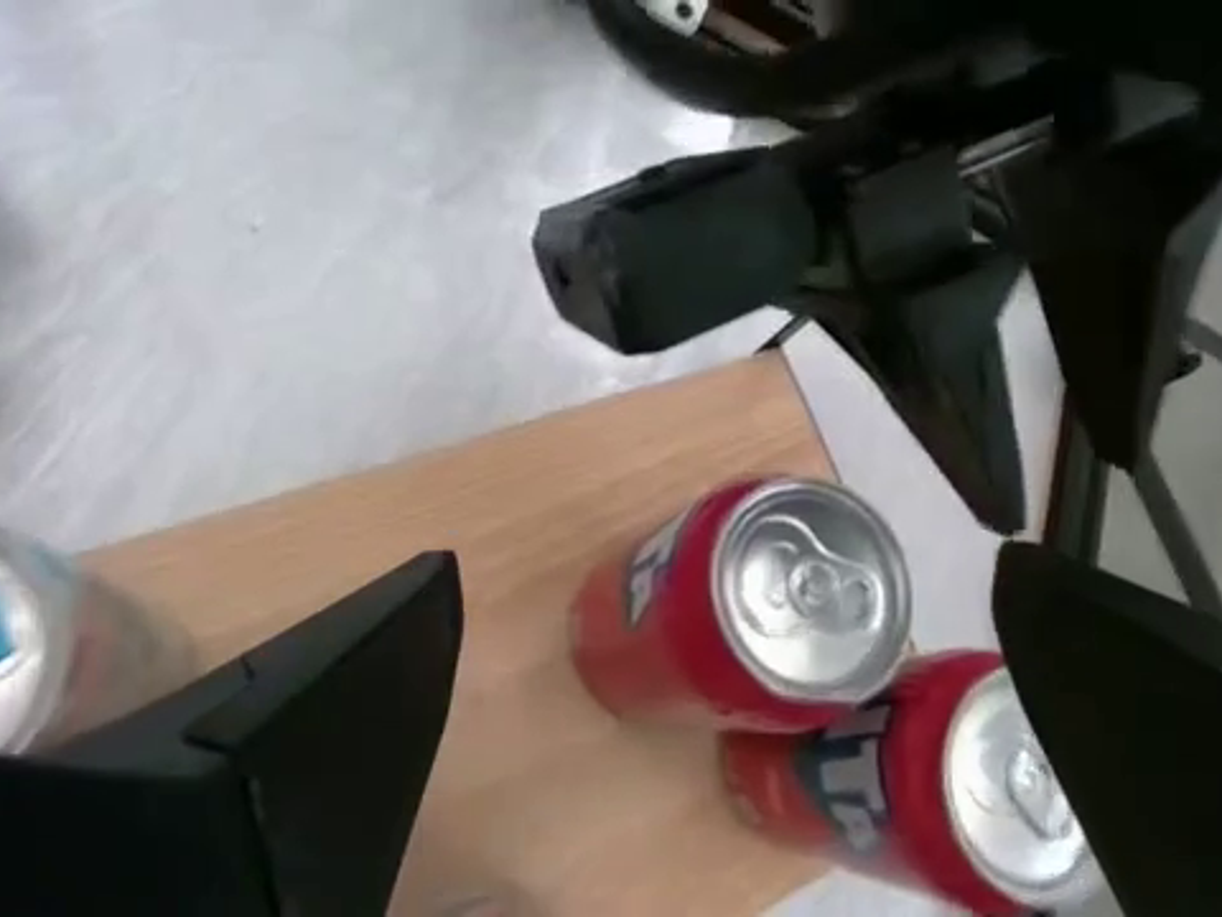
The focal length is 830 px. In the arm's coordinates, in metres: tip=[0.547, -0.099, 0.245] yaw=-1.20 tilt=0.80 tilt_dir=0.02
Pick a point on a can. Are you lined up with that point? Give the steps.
Can: at (739, 615)
Going straight down, the gripper lands at: (484, 711)
Offset right in the image: about 0.040 m
Offset up in the image: about 0.015 m
Image right, in the arm's axes = (cos(yaw), sin(yaw)) = (cos(-1.20), sin(-1.20)) = (0.362, -0.932)
Image up, in the arm's axes = (-sin(yaw), cos(yaw)) = (0.932, 0.362)
Move = offset right * image right + offset up * image up = 0.040 * (0.362, -0.932) + 0.015 * (0.932, 0.362) = (0.028, -0.032) m
New position = tip + move = (0.547, -0.099) + (0.028, -0.032) = (0.575, -0.131) m
Length of the move = sqrt(0.028^2 + (-0.032)^2) = 0.043 m
Lined up (within 0.02 m)? 0.043 >= 0.02, so no
